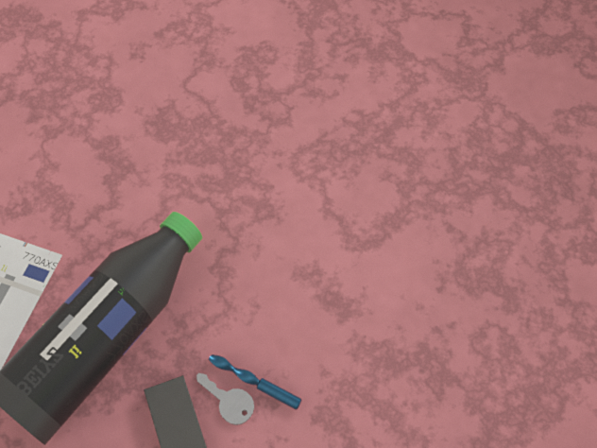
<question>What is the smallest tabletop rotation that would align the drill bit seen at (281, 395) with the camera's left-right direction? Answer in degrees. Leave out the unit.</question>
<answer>27</answer>
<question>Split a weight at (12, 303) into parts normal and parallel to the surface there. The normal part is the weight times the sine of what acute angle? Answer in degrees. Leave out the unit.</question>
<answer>90</answer>
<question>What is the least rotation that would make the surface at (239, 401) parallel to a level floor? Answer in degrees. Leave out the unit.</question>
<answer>0</answer>
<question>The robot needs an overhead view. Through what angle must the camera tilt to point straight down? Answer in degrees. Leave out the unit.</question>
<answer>27</answer>
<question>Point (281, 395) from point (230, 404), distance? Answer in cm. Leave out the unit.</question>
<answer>3.5</answer>
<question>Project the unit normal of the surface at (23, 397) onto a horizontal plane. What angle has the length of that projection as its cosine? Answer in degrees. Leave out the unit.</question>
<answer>77</answer>
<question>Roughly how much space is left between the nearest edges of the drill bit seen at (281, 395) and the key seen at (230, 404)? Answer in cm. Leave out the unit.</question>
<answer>0.5</answer>
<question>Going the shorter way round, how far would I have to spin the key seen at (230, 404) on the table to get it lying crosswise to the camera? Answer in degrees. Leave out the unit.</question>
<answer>46</answer>
